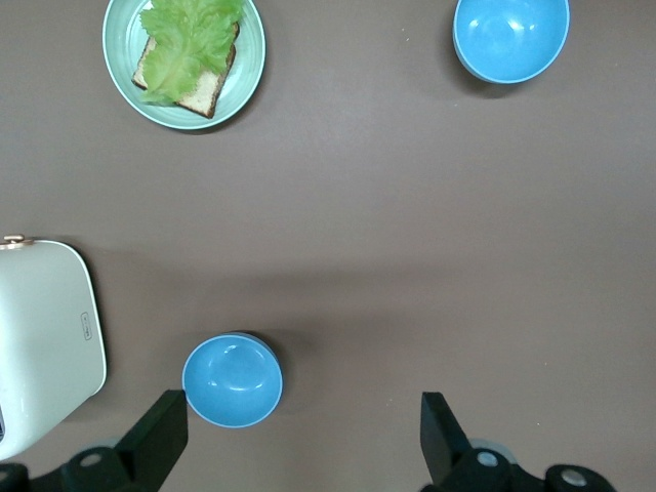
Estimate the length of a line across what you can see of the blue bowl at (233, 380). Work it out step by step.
True size ≈ 13.4 cm
Edges: (217, 335), (247, 426)
Apparent size = √((247 - 217)² + (426 - 335)²) = 96 px
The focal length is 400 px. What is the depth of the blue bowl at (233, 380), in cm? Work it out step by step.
Distance from the camera = focal length × true size / apparent size = 400 × 13.4 / 96 = 55.8 cm
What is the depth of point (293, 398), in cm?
60.3
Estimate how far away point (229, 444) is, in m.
0.617
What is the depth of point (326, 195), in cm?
54.5
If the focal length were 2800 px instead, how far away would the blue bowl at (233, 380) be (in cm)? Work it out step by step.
Distance from the camera = focal length × true size / apparent size = 2800 × 13.4 / 96 = 390.8 cm
